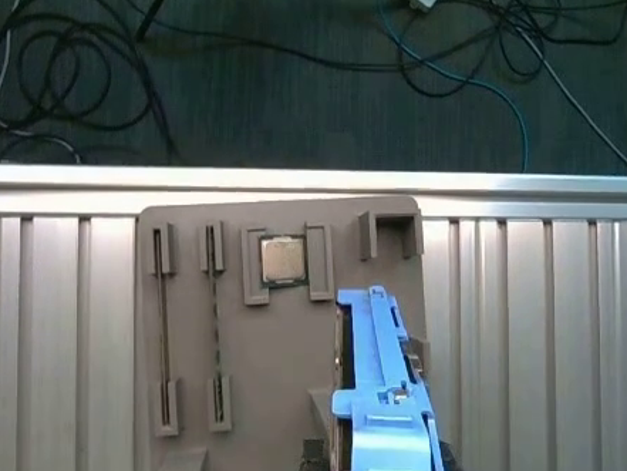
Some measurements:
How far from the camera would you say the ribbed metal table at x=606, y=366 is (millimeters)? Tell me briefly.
It's about 446 millimetres away.
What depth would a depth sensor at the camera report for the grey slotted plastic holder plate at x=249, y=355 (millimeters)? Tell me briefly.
That's 410 millimetres.
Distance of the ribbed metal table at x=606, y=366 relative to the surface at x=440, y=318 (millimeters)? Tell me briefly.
149 millimetres or so.
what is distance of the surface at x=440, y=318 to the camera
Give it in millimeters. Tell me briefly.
About 438 millimetres.
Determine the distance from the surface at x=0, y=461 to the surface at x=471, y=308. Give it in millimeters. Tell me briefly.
Roughly 363 millimetres.
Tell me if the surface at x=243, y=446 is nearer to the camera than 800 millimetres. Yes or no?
yes
